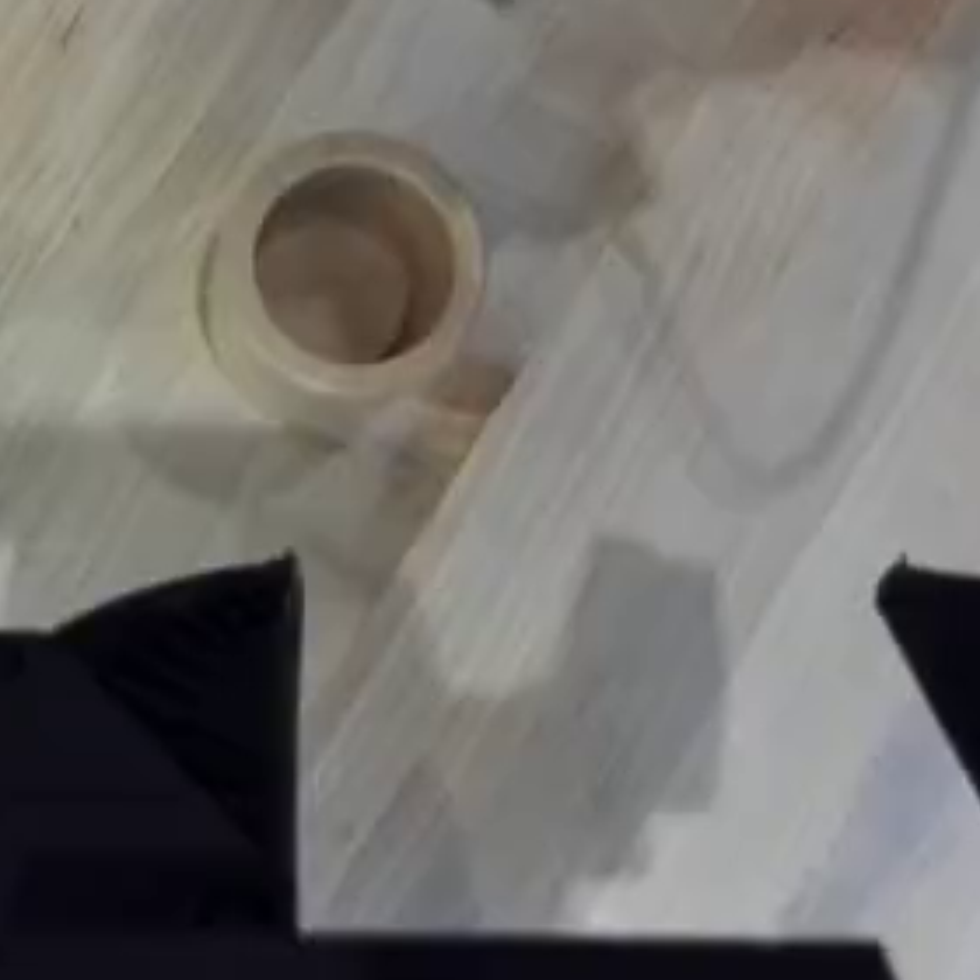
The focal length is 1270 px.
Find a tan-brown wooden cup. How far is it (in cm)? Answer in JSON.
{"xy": [344, 246], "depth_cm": 32.3}
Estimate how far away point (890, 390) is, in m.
0.349
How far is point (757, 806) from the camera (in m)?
0.339
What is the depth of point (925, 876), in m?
0.344
